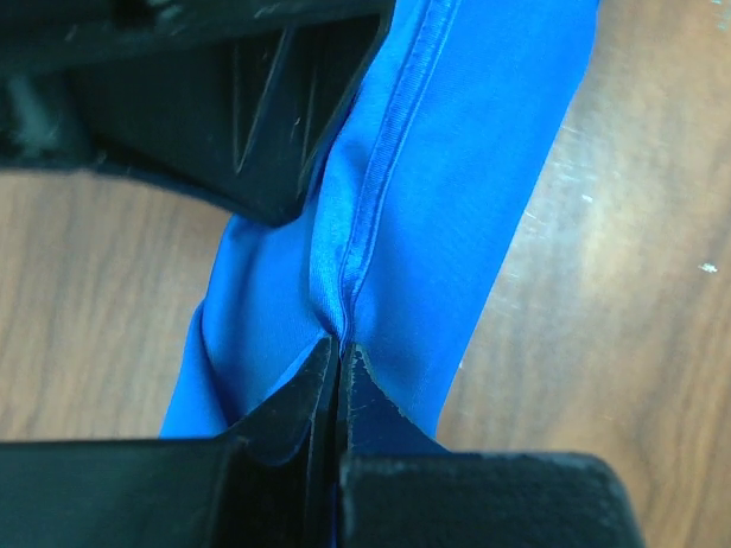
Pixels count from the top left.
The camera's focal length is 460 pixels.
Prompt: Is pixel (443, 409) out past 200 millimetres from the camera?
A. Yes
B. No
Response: B. No

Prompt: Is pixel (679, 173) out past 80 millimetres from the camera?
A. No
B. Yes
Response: B. Yes

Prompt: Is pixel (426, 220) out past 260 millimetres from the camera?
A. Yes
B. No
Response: B. No

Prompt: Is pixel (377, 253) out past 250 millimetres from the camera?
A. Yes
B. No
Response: B. No

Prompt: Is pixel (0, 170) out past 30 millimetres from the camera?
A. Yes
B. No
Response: A. Yes

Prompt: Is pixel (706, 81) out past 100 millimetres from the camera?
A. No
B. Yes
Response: B. Yes

